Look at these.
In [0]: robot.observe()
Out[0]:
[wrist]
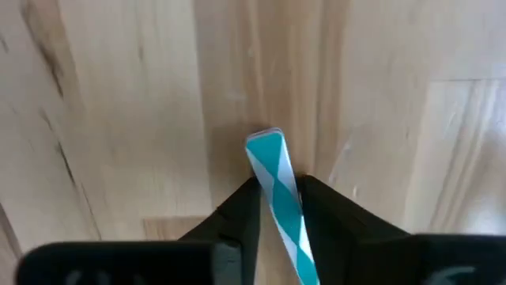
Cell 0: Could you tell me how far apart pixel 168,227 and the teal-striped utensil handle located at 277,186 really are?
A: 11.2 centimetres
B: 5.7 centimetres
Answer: B
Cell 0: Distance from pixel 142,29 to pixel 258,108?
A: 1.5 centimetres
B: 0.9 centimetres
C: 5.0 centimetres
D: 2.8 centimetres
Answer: C
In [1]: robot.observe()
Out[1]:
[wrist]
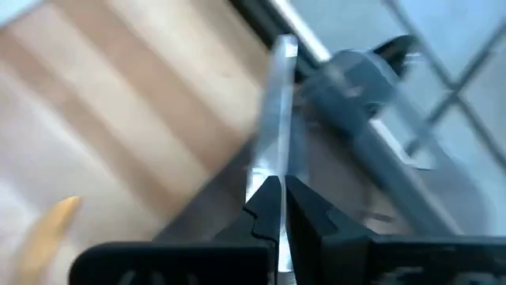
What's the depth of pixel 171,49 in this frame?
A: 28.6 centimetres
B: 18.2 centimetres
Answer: B
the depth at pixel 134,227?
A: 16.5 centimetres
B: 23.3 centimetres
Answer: A
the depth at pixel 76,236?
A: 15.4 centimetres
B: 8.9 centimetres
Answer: A
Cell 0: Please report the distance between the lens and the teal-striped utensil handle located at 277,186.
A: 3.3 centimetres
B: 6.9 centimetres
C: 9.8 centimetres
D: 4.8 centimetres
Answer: C
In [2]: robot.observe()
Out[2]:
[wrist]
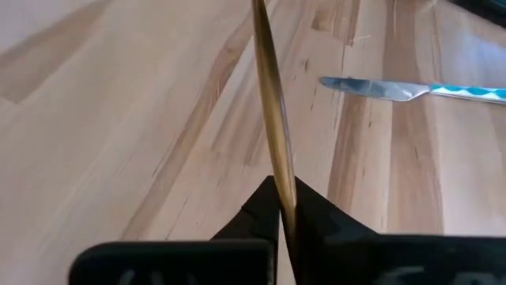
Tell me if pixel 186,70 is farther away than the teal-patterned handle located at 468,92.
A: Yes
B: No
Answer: B
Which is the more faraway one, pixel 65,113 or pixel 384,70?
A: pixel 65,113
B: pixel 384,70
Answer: B
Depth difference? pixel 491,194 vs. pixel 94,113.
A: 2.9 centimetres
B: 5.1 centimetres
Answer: B
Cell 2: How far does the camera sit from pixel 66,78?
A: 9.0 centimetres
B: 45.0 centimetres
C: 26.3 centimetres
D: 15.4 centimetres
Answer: D
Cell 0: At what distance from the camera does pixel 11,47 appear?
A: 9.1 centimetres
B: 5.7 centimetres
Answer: A
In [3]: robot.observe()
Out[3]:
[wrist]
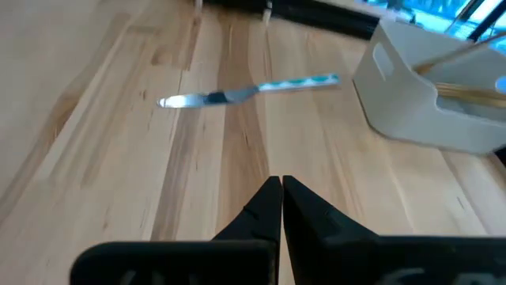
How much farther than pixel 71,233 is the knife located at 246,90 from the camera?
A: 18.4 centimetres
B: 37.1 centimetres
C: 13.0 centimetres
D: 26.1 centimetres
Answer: C
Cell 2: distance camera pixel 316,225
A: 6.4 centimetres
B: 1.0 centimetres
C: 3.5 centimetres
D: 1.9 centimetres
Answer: A
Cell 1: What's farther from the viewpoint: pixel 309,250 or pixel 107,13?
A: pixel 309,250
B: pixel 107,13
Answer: B
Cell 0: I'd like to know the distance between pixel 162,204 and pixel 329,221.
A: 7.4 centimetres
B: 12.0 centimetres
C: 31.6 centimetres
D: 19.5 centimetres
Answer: A
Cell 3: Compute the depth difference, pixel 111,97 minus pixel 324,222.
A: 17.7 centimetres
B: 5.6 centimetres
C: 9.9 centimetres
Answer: A
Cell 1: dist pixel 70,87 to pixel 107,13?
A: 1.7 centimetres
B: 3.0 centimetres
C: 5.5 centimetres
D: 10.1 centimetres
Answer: C
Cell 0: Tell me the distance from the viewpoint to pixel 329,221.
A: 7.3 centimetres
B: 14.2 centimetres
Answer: A
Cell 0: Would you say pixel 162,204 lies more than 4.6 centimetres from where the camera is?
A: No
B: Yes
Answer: B
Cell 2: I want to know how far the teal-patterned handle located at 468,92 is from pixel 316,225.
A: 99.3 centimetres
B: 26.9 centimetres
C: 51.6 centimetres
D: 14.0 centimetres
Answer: B
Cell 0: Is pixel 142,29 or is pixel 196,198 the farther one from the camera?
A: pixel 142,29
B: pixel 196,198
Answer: B
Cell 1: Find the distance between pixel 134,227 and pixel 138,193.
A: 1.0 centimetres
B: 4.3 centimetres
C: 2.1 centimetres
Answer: C
